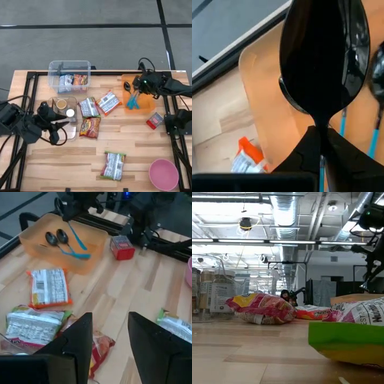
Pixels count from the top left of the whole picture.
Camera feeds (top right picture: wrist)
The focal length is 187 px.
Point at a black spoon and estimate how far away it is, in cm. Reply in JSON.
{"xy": [325, 54], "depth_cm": 8.9}
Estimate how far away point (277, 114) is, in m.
0.27
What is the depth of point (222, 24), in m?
1.67
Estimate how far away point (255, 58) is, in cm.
22.6
